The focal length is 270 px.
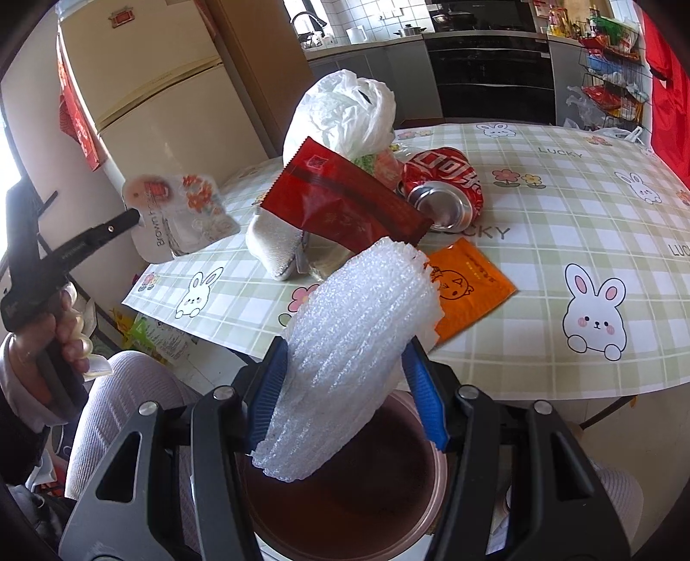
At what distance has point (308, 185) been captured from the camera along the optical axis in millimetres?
227

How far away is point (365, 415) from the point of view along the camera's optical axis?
0.378 feet

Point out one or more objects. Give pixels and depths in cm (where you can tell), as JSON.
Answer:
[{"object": "brown round bin", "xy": [345, 509]}, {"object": "crushed red can", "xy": [444, 186], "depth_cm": 23.1}, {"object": "table", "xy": [561, 225], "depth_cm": 22.2}, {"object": "white plastic bag", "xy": [341, 112], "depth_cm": 24.4}, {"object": "white foam net sleeve", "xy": [345, 358]}, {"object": "dark red wrapper", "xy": [345, 199], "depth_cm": 22.4}]

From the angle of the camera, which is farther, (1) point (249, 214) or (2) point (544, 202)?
(1) point (249, 214)

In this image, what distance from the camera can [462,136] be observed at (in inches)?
17.46

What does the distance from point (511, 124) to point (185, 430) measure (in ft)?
2.271

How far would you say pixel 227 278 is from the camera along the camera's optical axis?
1.147 feet

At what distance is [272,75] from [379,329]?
3.331ft

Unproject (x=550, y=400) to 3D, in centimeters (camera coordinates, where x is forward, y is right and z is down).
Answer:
(12.6, 14.0, 8.5)

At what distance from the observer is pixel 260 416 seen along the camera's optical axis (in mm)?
74

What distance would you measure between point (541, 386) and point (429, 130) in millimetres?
547

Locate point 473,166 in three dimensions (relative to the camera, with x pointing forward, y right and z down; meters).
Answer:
(0.351, 0.198, -0.170)

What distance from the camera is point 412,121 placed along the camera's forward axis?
1.882 meters

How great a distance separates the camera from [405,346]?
0.118 meters

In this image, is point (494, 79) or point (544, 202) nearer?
point (544, 202)

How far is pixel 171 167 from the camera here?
0.603m

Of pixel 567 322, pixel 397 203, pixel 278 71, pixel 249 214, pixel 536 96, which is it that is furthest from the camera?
pixel 536 96

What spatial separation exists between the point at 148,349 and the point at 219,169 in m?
0.796
